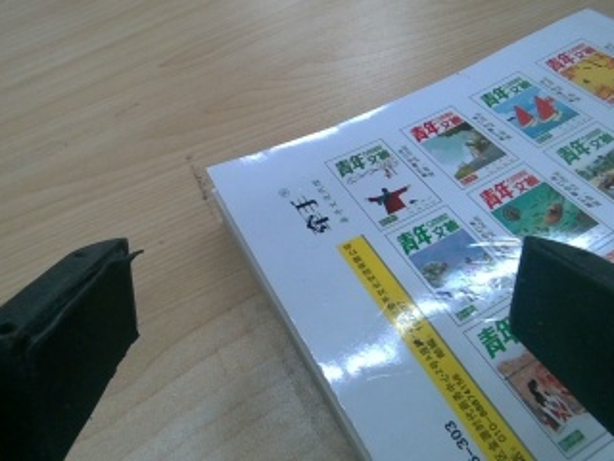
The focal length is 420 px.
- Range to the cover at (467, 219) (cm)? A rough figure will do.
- 14 centimeters
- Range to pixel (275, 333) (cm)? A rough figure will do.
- 14 centimeters
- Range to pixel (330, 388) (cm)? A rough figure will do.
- 11 centimeters
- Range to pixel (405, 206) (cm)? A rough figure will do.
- 14 centimeters
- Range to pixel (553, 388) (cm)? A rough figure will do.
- 11 centimeters
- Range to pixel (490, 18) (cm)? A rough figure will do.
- 22 centimeters
